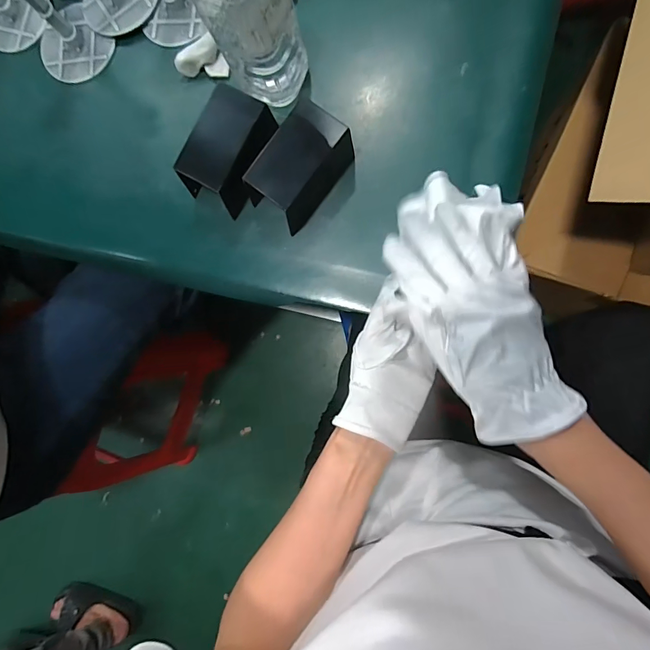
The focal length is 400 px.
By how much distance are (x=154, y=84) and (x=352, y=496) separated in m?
0.484

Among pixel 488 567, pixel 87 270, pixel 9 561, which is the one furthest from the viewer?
pixel 9 561

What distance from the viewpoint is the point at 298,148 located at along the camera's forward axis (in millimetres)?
398

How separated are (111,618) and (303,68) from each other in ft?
4.837

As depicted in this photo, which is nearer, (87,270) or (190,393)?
(87,270)

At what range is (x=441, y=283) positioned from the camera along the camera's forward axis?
325 mm

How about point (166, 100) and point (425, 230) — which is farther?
point (166, 100)

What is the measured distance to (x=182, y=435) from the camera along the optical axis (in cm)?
114.6

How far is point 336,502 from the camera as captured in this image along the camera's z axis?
0.338 m

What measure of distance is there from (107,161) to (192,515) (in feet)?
3.520

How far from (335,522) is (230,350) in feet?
3.052

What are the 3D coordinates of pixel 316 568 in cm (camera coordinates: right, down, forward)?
(-0.7, 20.9, 34.6)

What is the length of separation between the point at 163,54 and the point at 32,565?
1.737 metres

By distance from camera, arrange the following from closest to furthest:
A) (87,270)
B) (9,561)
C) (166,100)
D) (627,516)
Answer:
1. (627,516)
2. (166,100)
3. (87,270)
4. (9,561)

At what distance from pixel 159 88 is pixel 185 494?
43.74 inches

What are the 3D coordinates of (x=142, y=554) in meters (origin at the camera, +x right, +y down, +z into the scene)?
(-0.552, 0.693, 1.221)

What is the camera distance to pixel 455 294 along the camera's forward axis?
0.319 metres

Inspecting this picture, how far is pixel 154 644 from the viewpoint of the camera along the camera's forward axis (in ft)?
0.827

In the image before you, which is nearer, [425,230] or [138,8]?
[425,230]

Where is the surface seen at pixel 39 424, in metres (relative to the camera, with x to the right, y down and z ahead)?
(-0.424, 0.148, 0.600)

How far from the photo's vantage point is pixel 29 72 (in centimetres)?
47.8

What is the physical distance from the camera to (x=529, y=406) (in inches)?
11.95

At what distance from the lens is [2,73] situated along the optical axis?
19.07 inches
